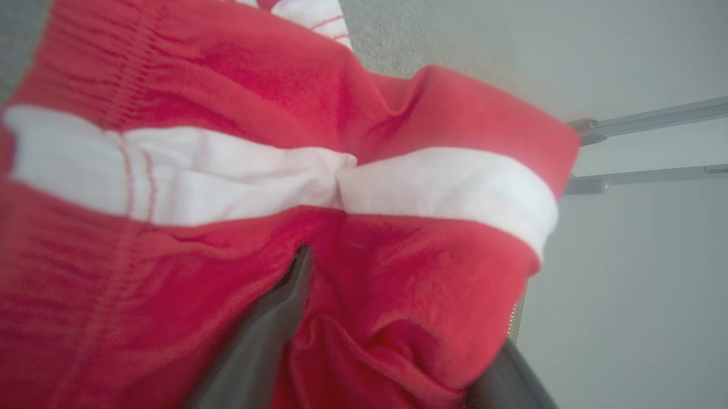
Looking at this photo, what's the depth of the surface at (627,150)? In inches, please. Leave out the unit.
23.4
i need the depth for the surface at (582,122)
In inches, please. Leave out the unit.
26.6
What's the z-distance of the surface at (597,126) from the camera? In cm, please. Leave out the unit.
63.2
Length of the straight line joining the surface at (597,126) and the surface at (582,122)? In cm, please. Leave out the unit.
4.8
